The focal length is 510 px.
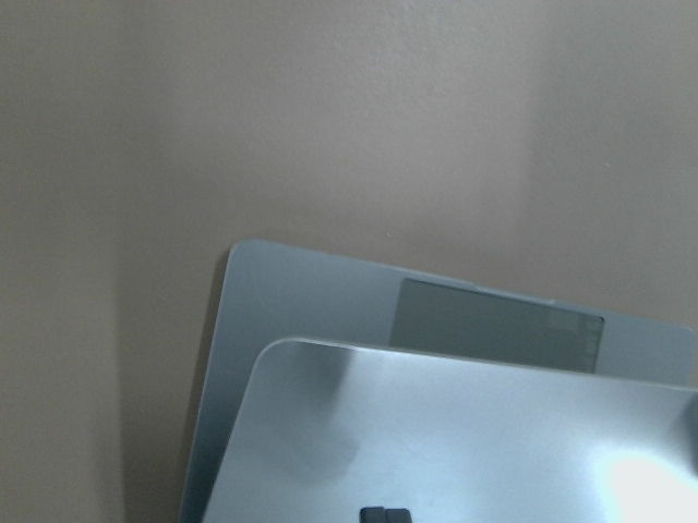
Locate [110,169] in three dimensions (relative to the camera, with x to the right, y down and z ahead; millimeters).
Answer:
(-101, -40, 214)

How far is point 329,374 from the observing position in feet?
0.650

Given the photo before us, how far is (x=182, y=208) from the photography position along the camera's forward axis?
225 mm

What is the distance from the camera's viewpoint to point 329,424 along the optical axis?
205mm

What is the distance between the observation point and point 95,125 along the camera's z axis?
0.210 metres

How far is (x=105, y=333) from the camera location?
8.64 inches

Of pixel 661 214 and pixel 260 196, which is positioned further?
pixel 661 214

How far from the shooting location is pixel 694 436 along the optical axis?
0.877ft

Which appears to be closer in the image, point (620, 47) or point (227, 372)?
point (227, 372)

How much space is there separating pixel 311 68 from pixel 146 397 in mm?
170

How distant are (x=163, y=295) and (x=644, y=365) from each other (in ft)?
0.980

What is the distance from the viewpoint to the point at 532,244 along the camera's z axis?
295mm

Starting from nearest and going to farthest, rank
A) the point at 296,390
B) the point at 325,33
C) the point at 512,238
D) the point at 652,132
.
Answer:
the point at 296,390 < the point at 325,33 < the point at 512,238 < the point at 652,132

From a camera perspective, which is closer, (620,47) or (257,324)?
(257,324)

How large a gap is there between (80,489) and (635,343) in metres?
0.323

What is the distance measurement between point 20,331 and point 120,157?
8.3 cm

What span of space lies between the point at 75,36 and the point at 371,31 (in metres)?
0.131

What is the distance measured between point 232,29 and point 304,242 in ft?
0.330

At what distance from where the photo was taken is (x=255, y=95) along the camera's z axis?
0.232 metres

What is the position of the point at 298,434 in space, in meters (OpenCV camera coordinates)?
(-0.020, 0.067, 0.201)

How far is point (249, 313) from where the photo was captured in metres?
0.234

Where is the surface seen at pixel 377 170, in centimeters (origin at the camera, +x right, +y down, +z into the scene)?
(1.4, -4.8, 25.6)

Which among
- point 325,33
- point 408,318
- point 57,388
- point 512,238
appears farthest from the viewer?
point 512,238
